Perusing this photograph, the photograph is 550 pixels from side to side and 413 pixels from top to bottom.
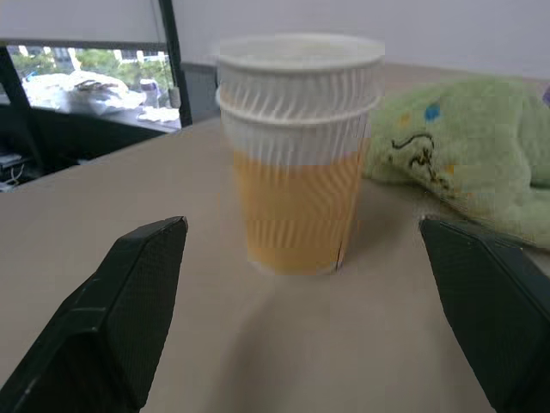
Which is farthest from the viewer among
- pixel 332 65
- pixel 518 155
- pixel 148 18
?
pixel 148 18

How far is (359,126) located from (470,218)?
0.276 feet

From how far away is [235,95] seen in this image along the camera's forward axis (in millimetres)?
117

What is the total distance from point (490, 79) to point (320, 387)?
0.16m

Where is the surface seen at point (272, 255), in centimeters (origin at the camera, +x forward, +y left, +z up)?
(15.0, 0.1, -2.1)

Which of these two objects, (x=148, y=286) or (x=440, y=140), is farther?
(x=440, y=140)

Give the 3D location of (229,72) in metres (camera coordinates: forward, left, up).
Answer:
(0.113, 0.015, 0.045)

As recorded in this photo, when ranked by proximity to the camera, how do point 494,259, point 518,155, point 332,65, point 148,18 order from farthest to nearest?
point 148,18
point 518,155
point 332,65
point 494,259

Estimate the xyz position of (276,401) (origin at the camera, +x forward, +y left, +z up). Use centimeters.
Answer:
(10.8, 0.0, -6.2)

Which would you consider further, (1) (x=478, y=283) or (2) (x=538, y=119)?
(2) (x=538, y=119)

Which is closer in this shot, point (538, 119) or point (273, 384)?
point (273, 384)

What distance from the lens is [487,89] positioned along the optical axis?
0.529 feet

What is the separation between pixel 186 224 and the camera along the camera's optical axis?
10.6 cm

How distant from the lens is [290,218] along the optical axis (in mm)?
136

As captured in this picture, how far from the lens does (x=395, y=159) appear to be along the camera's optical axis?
0.645 ft

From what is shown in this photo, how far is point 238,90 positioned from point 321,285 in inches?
3.61

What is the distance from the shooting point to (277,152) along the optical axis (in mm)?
121

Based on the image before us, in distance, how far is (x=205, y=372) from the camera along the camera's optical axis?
4.55 inches

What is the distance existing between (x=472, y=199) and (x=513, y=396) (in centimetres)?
11.1

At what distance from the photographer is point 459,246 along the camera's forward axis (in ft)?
0.27

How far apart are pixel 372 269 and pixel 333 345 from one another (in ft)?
0.16

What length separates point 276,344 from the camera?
127 mm

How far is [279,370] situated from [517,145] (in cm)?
13.5
